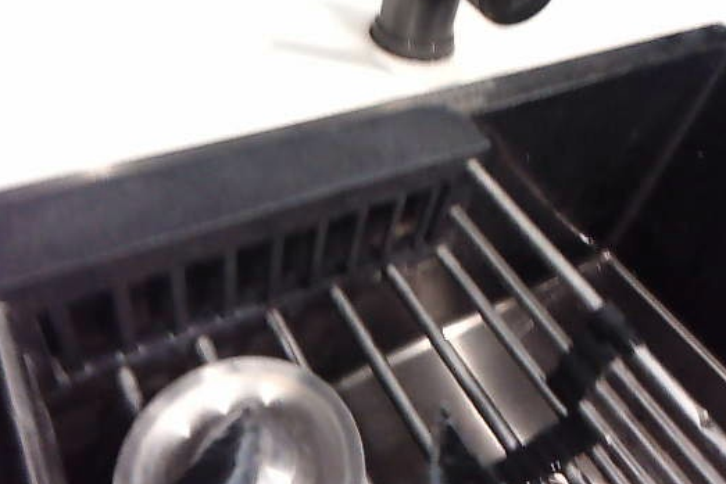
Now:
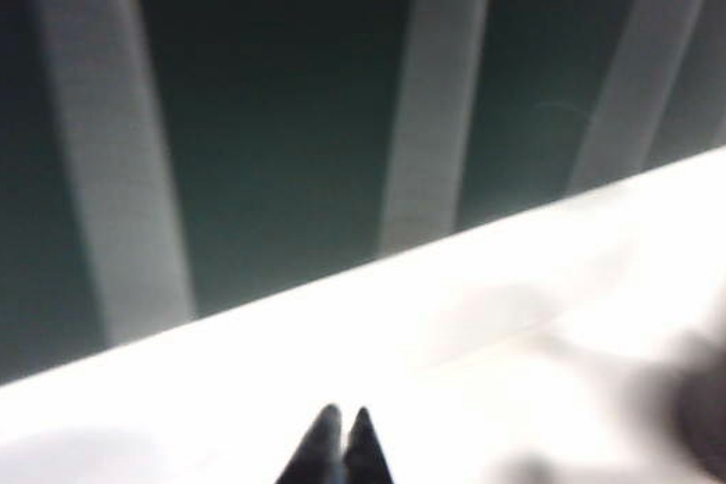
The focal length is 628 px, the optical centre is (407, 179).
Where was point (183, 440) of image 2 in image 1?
out of view
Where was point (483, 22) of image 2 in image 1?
out of view
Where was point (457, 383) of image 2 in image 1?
[280, 0]
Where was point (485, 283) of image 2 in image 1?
out of view
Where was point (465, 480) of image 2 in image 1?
[275, 36]
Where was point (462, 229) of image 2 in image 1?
out of view
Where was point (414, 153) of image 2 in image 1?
out of view
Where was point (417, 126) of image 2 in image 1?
out of view
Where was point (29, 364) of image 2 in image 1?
out of view
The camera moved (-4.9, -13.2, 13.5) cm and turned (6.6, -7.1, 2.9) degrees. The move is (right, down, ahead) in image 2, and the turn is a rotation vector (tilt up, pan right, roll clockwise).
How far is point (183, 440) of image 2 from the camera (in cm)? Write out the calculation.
Match in image 1: out of view, so can't triangulate
Depth ≈ 18.8 cm
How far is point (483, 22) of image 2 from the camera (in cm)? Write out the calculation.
Match in image 1: out of view, so can't triangulate
Depth ≈ 17.1 cm
